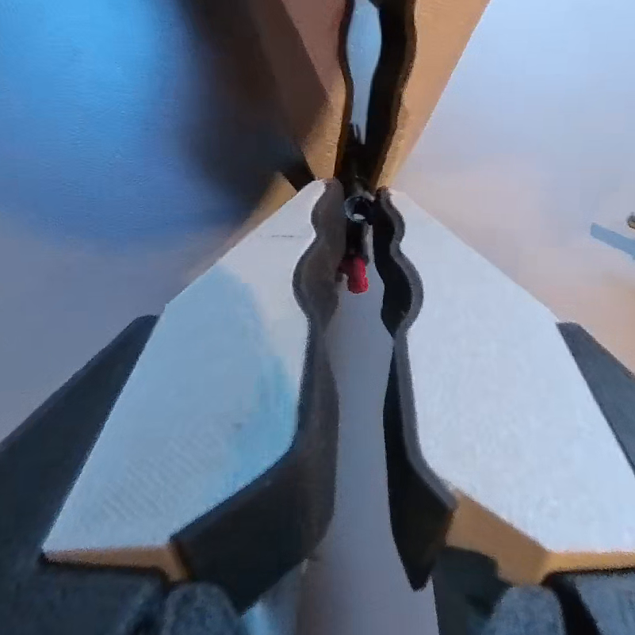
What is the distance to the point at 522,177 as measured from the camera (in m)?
0.18

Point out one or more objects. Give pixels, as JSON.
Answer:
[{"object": "red pin", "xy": [352, 268]}]

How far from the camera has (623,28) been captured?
20.0 cm

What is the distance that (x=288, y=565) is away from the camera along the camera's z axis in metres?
0.08

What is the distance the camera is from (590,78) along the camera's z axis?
0.632ft

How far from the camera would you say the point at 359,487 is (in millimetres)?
152

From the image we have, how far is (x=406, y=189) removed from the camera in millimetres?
171
